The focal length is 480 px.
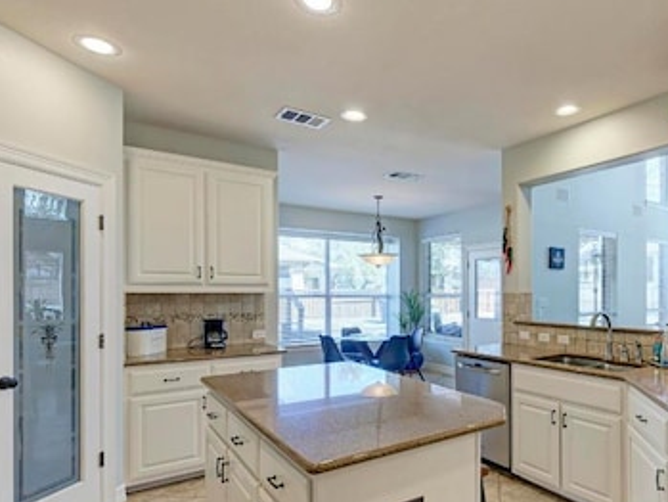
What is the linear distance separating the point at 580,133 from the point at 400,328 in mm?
5290

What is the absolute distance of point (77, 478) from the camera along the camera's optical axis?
3.14 metres

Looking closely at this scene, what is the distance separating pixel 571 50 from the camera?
2.40m

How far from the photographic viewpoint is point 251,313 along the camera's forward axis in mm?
4593

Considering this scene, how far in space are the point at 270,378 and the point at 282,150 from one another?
8.84 feet

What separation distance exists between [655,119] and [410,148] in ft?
6.88

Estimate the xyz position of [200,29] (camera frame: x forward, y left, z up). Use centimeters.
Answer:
(267, 60, 108)

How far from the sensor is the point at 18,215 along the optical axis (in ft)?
9.57

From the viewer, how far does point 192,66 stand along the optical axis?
10.2ft

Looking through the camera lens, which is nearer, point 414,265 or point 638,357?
point 638,357

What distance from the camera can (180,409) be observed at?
3.64m

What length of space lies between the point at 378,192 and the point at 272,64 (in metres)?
3.59

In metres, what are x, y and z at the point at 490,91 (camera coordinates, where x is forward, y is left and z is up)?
(3.00, -1.03, 1.02)

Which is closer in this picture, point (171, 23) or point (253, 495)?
point (253, 495)

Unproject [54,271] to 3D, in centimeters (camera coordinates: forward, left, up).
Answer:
(311, 148, -13)

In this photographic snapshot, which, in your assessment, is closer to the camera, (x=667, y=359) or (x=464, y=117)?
(x=667, y=359)

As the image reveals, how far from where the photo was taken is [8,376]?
278 centimetres

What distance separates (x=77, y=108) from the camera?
3267 millimetres

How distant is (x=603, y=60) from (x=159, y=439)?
370cm

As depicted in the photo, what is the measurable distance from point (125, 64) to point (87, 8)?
581 mm

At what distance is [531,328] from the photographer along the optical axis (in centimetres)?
373

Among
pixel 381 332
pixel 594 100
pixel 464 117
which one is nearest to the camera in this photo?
pixel 594 100

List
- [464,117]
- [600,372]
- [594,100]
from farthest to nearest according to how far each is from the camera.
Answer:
[464,117] > [594,100] > [600,372]
